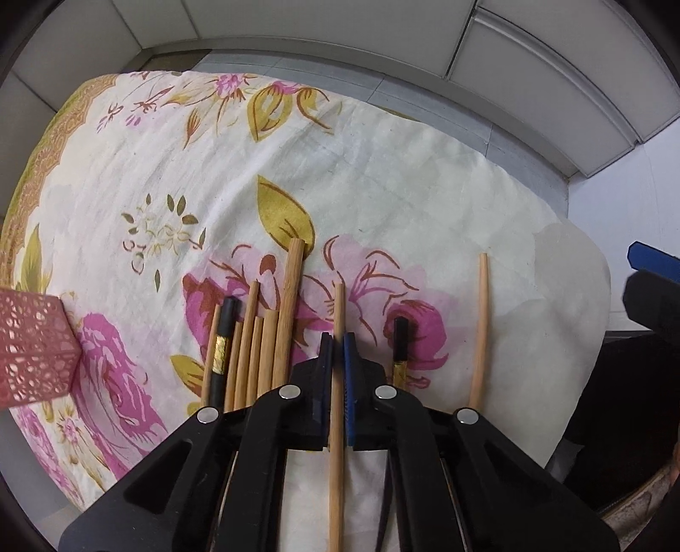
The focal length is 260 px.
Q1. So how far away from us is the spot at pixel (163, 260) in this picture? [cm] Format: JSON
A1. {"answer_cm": 11.6}

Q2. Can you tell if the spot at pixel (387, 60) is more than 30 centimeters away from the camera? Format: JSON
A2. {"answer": true}

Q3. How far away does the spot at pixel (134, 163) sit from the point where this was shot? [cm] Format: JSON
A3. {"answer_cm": 12.8}

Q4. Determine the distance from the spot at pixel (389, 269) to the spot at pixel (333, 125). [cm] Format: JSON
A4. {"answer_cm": 8.2}

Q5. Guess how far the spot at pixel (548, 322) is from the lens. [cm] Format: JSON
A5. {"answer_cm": 10.3}

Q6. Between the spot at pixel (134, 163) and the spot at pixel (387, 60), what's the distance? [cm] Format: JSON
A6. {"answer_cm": 55.9}

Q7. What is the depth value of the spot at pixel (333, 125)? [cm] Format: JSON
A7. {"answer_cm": 12.3}

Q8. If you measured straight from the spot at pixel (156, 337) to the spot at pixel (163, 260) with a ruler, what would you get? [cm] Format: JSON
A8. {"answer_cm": 4.1}

